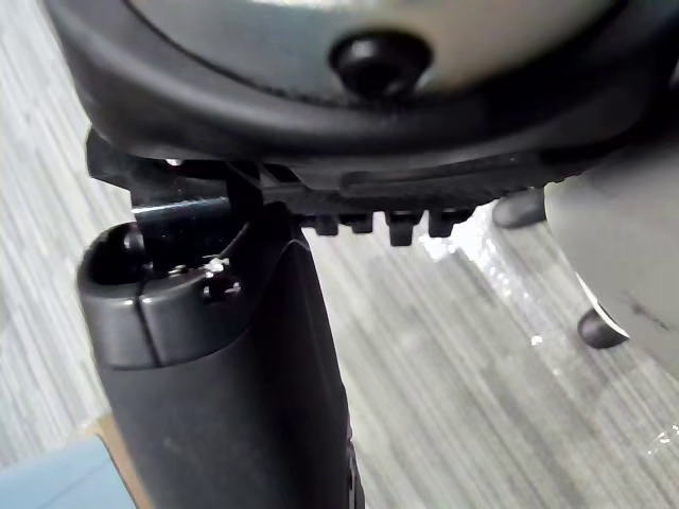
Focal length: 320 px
**From the camera, how far is the surface at (303, 304)? Reply in plain English.**
7.4 cm from the camera.

**From the camera, how far is the surface at (542, 346)? Reply in plain English.**
58.5 cm from the camera.

**From the camera, how far is the surface at (446, 196)? Reply in plain English.**
7.4 cm from the camera.

**From the camera, how far is the surface at (91, 281)? Reply in plain English.**
5.7 cm from the camera.

